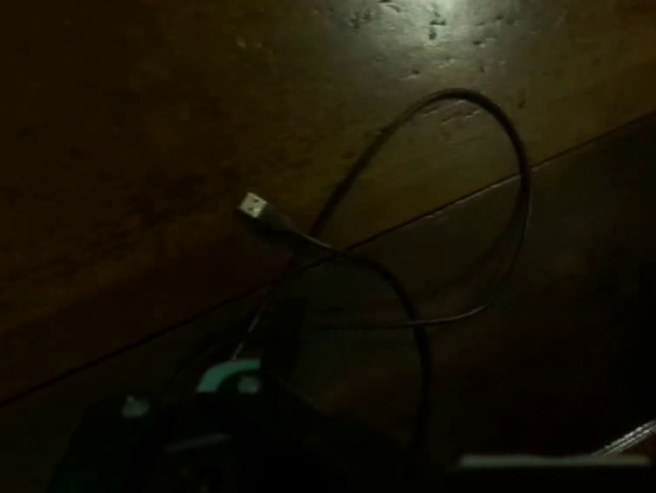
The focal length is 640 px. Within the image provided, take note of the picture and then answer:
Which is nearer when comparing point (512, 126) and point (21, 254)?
point (21, 254)

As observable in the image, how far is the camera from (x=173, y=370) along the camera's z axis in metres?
0.404

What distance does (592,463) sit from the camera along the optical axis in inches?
3.79

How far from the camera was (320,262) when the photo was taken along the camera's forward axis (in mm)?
418

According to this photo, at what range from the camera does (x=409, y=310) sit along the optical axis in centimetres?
43.4

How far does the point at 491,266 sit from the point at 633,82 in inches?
6.97

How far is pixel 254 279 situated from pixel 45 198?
0.130m

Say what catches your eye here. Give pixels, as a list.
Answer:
- black cable (521, 183)

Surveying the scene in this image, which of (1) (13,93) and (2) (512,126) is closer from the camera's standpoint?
(1) (13,93)

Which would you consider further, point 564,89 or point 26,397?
point 564,89

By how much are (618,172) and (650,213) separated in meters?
0.042

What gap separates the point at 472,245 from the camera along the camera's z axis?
1.448 ft

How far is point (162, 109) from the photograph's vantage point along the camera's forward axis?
390mm

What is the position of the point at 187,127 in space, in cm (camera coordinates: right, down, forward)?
(-8.5, -7.3, 39.4)

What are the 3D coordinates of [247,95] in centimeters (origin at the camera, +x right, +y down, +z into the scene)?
(-5.0, -9.5, 40.0)

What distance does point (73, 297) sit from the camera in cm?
38.8

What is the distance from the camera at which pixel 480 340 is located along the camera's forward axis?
1.467 feet

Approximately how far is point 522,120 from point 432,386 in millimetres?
198
